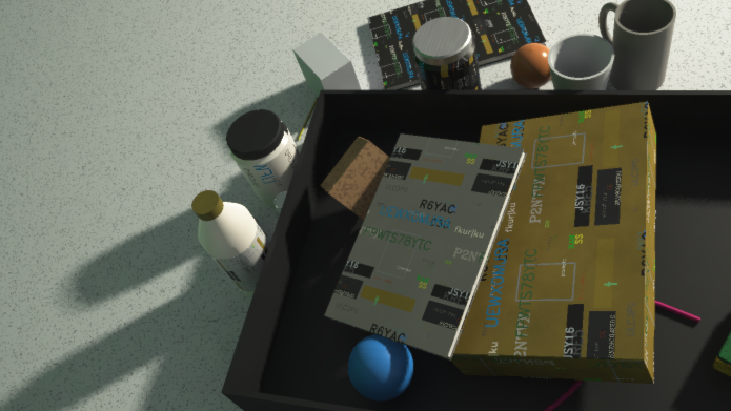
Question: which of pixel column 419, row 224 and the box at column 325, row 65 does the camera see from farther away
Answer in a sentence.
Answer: The box at column 325, row 65 sits farther back.

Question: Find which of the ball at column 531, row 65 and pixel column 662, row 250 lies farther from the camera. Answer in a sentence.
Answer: It's the ball at column 531, row 65.

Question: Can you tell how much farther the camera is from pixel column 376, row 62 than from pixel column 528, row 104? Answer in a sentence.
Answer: Pixel column 376, row 62 is farther by 0.181 m.

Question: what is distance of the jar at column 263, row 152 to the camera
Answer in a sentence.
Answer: The jar at column 263, row 152 sits about 0.790 m away.

